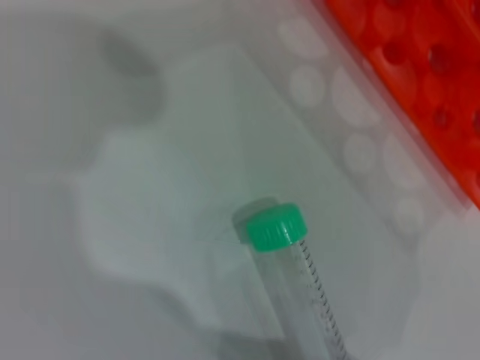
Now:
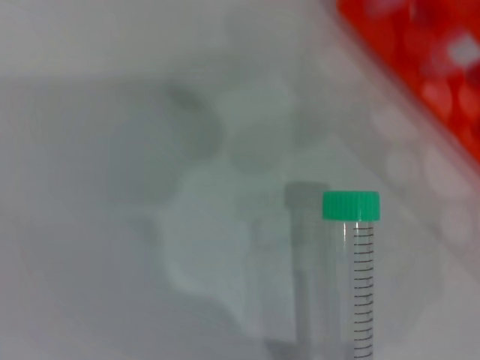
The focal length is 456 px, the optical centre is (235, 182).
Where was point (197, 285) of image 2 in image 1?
[57, 206]
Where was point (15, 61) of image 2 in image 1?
out of view
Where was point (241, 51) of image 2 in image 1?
out of view
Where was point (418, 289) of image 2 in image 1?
[318, 222]
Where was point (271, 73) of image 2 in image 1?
out of view
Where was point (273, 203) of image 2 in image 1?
[160, 114]
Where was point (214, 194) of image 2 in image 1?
[85, 96]
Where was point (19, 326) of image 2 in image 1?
out of view
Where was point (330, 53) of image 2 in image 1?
out of view
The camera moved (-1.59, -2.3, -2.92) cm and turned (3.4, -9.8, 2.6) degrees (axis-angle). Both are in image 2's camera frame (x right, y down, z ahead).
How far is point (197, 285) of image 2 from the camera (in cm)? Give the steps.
Same point in image 1: (57, 206)
Lens distortion: small
Corrected for the turn = (57, 206) rotated by (-3.4, 9.8, -2.6) degrees = (143, 237)
Disparity in x = 143 - 197 = -54 px
Pixels from centre = 143 - 235 = -92 px
Depth = (focal length * move right - pixels from centre * move ahead) / disparity = (456 * (-1.59) - (-92) * (-2.92)) / (-54) = (-725.04 - 268.64) / (-54) = -993.68 / (-54) = 18.4 cm
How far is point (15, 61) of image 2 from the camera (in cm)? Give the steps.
Same point in image 1: out of view, so can't triangulate
Depth ≈ 17.9 cm
